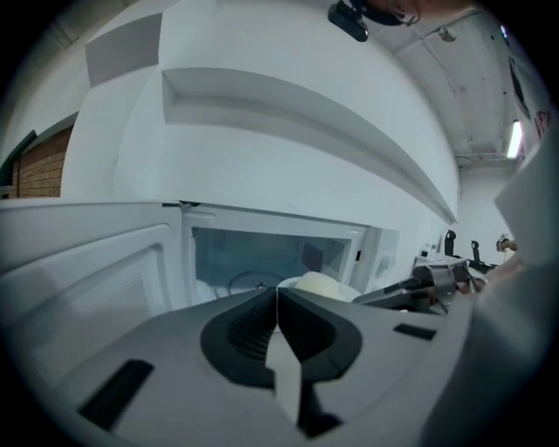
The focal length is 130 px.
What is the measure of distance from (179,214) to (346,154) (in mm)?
734

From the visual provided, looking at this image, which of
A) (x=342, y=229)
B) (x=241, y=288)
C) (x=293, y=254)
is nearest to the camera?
(x=342, y=229)

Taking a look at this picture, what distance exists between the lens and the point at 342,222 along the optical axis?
0.222 meters

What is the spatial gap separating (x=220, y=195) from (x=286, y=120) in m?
0.419

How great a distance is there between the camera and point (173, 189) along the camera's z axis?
40.4cm

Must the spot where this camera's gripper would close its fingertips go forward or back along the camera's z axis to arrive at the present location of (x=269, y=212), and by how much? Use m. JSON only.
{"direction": "forward", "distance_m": 0.070}

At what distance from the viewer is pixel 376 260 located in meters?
0.229

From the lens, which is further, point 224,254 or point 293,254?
point 293,254

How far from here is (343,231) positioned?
0.227 meters

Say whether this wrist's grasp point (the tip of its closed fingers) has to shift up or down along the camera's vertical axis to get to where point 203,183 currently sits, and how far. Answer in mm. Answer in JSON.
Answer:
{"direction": "up", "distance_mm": 201}

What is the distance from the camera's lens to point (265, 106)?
0.448 meters

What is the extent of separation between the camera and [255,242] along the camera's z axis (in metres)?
0.443

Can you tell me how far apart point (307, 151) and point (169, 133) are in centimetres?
57.6

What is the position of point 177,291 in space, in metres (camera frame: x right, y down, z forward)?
(-0.132, 0.088, 0.136)

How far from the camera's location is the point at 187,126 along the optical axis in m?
0.380

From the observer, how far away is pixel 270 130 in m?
0.473

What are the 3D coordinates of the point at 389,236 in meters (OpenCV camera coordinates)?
(0.235, 0.026, 0.231)

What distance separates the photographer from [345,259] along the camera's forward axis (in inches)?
9.82

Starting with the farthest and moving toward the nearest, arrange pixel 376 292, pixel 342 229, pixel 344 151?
pixel 344 151 > pixel 342 229 > pixel 376 292

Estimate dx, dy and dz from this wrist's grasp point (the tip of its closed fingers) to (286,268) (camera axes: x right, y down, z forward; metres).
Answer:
(0.017, 0.109, 0.353)

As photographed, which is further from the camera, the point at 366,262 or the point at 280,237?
the point at 280,237

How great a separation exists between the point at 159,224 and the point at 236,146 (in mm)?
463

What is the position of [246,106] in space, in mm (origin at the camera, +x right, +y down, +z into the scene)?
(-133, -483, 430)

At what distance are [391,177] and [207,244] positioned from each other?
111.8 centimetres

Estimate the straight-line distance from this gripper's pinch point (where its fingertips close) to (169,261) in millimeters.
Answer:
130

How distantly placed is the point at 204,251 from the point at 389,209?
105.8cm

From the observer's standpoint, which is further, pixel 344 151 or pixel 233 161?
pixel 344 151
